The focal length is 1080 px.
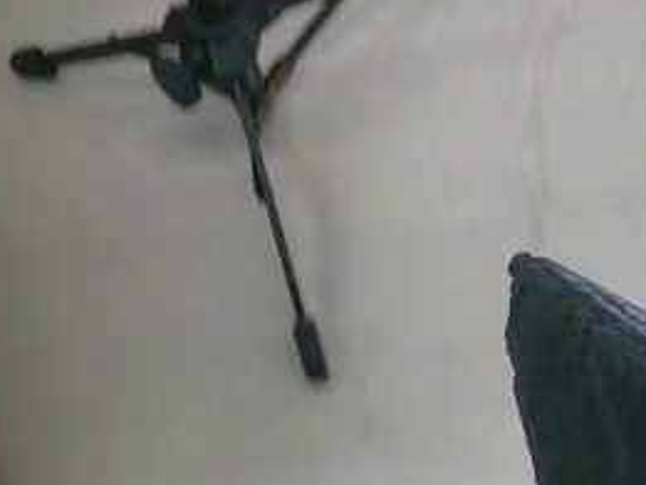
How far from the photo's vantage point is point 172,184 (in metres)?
0.42

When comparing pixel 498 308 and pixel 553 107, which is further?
pixel 553 107

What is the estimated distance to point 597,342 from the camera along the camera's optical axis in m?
0.12

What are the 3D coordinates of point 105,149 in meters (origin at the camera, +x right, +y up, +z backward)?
(-0.091, 0.038, -0.437)

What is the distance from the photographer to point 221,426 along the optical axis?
1.245 ft

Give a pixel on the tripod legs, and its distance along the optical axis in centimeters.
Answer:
(214, 28), 36.5 centimeters

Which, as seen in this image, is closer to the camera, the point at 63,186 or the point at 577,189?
the point at 577,189

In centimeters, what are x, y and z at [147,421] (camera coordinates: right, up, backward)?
(-6.3, -6.3, -38.5)

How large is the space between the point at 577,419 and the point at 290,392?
26.0cm

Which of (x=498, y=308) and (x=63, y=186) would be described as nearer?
(x=498, y=308)

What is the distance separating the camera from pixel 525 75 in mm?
418

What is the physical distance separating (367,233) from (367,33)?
9.0cm

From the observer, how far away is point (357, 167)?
0.41 m

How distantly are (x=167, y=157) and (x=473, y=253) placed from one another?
12.8cm

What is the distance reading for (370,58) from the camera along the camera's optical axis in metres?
0.43

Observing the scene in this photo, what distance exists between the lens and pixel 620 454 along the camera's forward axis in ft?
0.38

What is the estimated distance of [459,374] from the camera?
374 millimetres

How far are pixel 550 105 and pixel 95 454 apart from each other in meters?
0.21
